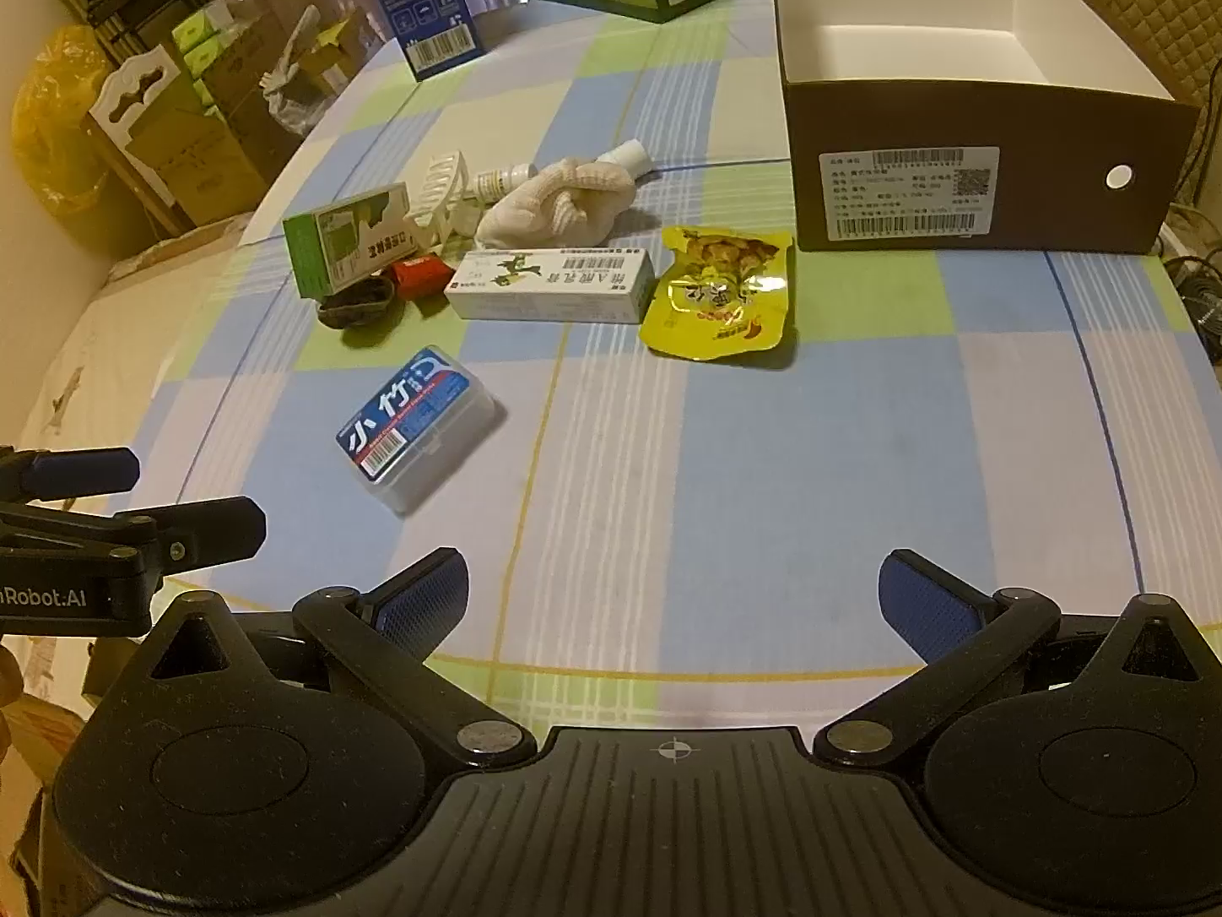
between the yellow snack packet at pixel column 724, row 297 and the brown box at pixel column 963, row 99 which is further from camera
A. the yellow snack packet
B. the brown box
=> A.
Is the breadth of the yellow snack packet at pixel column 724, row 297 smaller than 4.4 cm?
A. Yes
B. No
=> B.
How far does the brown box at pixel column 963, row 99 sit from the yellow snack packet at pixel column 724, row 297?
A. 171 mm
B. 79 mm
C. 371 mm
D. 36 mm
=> A.
